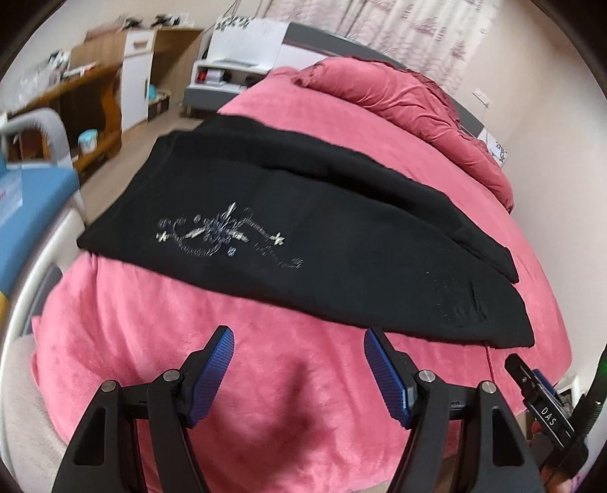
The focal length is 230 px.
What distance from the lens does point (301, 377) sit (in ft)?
0.586

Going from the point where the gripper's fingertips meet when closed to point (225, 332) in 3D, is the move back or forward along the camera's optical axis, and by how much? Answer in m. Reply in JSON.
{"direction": "back", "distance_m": 0.024}

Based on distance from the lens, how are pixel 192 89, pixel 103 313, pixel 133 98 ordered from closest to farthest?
pixel 103 313
pixel 133 98
pixel 192 89

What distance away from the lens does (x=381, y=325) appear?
22.8 cm

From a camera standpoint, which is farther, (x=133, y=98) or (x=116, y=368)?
(x=133, y=98)

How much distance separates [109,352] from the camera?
0.432 feet

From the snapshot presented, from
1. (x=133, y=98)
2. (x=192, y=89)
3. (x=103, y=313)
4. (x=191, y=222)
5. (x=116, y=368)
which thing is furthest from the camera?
(x=192, y=89)

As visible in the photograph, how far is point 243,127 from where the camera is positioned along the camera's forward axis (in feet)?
1.201

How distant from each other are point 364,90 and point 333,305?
3.611 ft

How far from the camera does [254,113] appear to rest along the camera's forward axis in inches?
18.38

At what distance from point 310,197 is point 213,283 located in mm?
171

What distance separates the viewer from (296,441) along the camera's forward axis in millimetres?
145

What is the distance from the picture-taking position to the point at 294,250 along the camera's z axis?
0.240m

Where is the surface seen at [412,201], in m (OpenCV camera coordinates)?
(0.185, -0.102, 0.335)

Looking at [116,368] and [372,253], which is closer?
[116,368]

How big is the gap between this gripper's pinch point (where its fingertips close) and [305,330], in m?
0.078

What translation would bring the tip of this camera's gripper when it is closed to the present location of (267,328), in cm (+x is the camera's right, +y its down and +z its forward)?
(-2.6, 2.0, 6.4)

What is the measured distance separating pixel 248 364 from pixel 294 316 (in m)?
0.062

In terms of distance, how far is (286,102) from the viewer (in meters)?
0.591

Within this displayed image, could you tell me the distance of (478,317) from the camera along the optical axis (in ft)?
0.930

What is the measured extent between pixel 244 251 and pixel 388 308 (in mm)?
164

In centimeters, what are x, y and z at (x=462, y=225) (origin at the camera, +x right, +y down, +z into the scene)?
(32.3, -7.7, 37.1)

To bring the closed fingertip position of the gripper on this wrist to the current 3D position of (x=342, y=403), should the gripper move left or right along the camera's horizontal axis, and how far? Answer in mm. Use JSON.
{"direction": "right", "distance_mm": 39}

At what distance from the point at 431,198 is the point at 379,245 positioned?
0.167 metres

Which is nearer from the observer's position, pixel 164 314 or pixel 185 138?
pixel 164 314

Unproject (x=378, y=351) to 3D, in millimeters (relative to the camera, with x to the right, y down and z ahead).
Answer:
(35, 38, 92)

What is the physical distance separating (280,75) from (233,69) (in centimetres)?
50.6
